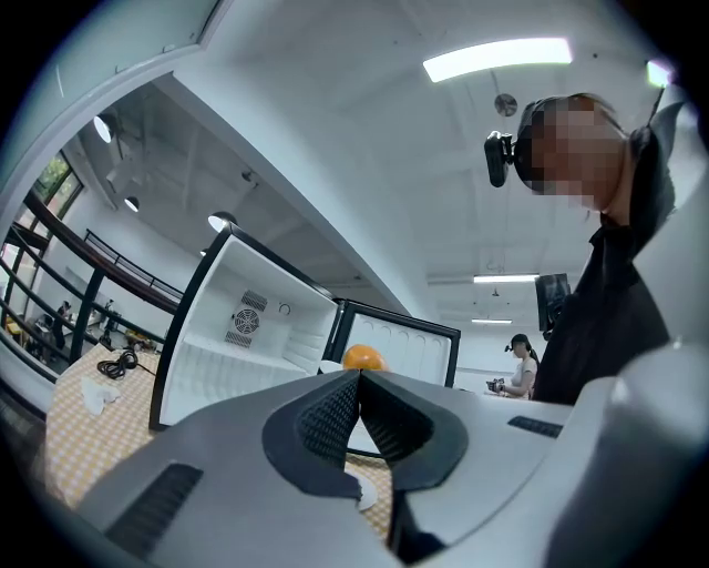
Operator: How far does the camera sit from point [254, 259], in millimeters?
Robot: 368 mm
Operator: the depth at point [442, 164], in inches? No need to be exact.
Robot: 77 in
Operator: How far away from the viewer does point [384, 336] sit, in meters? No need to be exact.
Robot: 0.52 m
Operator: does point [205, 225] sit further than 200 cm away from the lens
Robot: Yes
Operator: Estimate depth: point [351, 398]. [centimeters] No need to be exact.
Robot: 9 cm
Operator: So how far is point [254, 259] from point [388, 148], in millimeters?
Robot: 2572 mm
